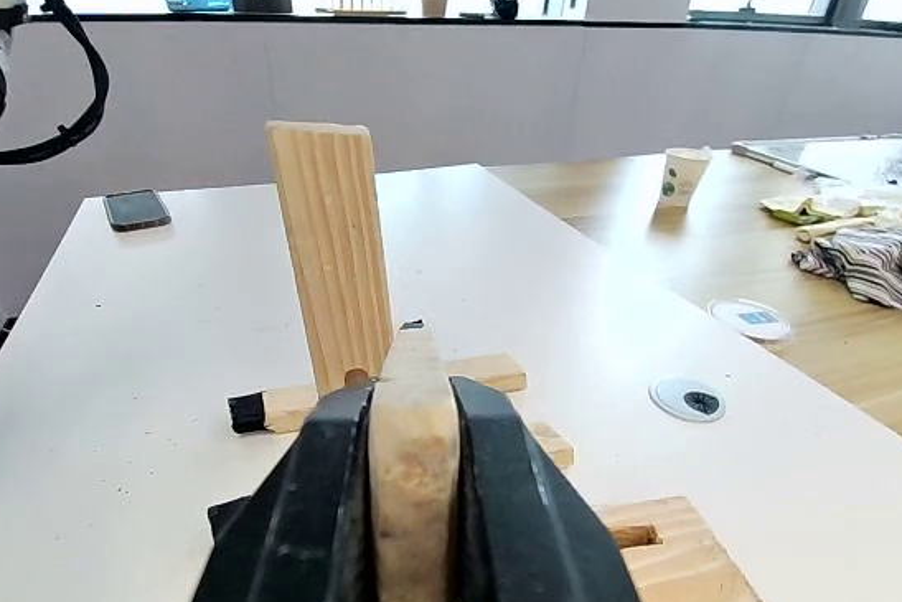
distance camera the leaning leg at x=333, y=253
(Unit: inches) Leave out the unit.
7.7
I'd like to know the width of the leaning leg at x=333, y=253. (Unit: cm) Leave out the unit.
3.6
